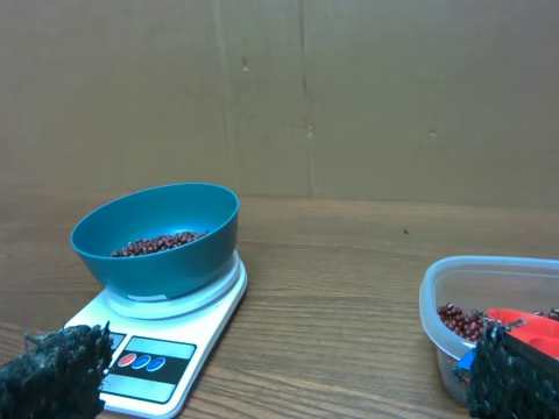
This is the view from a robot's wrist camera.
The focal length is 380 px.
- jaw tips to the scale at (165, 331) forward along the approach axis: 0.194 m
- the red measuring scoop left or right of hand: right
- the bowl at (182, 207) distance from fingertips: 0.395 m
- axial distance tip to the red measuring scoop: 0.133 m
